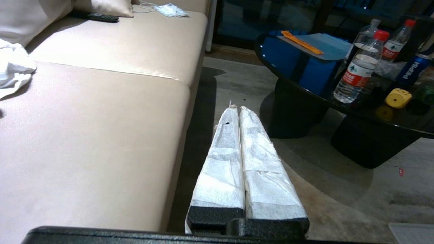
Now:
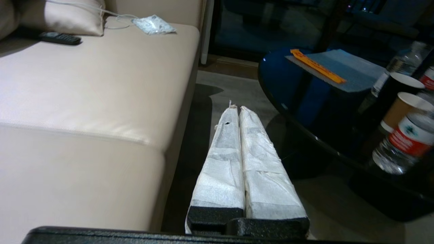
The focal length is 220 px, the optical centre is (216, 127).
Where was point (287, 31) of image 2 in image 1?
[283, 22]
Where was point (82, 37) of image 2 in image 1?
[119, 17]
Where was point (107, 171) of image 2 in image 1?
[156, 89]
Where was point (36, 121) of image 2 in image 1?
[103, 64]
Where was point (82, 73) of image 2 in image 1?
[125, 39]
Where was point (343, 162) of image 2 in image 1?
[312, 97]
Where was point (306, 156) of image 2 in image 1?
[293, 115]
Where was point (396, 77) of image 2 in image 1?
[358, 45]
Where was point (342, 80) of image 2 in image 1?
[321, 52]
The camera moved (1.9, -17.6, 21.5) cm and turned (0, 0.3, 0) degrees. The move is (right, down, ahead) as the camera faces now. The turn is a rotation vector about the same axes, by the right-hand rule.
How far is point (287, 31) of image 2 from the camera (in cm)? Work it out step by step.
Match in image 1: (283, 22)
Lens distortion: small
Without the rotation = (283, 22) rotated by (0, -0.3, 0) degrees = (282, 22)
Shift in y = 22 − 31 = -9 px, too small to triangulate
Estimated depth ≈ 177.1 cm
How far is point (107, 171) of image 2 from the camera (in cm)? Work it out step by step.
Match in image 1: (156, 89)
Lens distortion: small
Without the rotation = (156, 89) rotated by (0, -0.3, 0) degrees = (155, 89)
Shift in y = 89 − 171 = -82 px
Pixels from centre = 89 − 127 = -38 px
Depth = (focal length × move down − pixels from centre × move ahead) / shift = (220 × (-17.6) − (-38) × 21.5) / (-82) = (-3872 − (-817)) / (-82) = -3055 / (-82) = 37.3 cm
